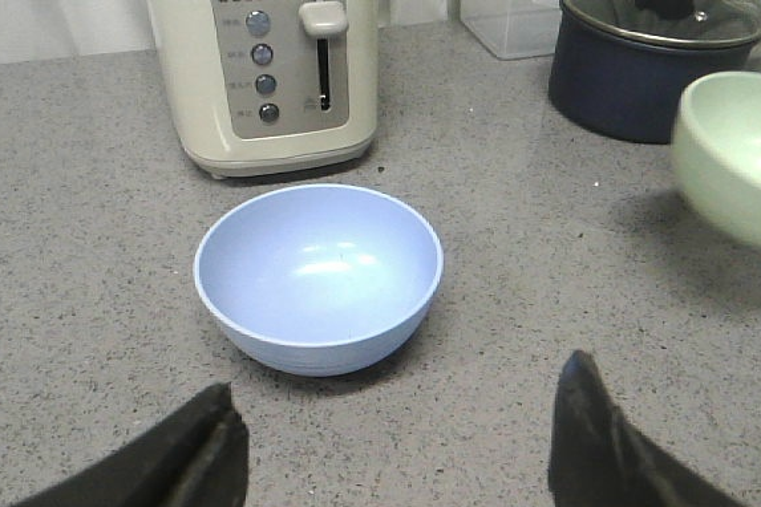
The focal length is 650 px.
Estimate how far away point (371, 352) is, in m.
0.328
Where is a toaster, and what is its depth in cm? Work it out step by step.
Position in the image: (271, 78)
Edges: (166, 88), (376, 88)
Apparent size = 376 − 166 = 210 px
True size ≈ 14.6 cm
Distance = focal length × true size / apparent size = 650 × 14.6 / 210 = 45.2 cm
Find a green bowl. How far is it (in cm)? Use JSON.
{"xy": [744, 178], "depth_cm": 34.0}
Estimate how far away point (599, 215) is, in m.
0.482
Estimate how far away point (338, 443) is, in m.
0.335
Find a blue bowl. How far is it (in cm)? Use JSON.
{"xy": [319, 275], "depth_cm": 40.7}
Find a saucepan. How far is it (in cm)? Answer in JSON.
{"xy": [628, 56], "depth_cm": 51.1}
